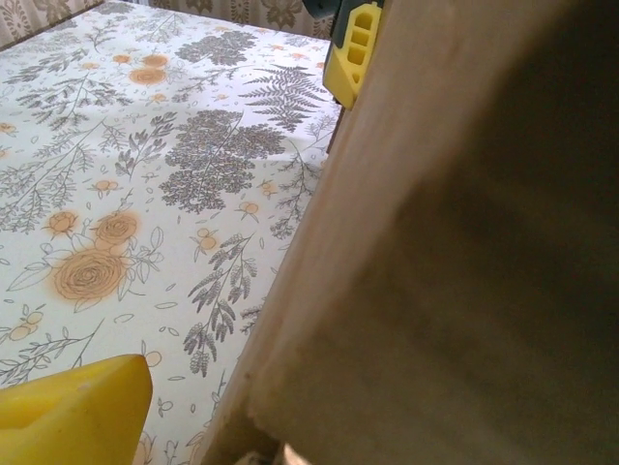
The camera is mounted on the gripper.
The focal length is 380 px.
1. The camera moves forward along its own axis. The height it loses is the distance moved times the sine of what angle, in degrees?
Around 46 degrees.
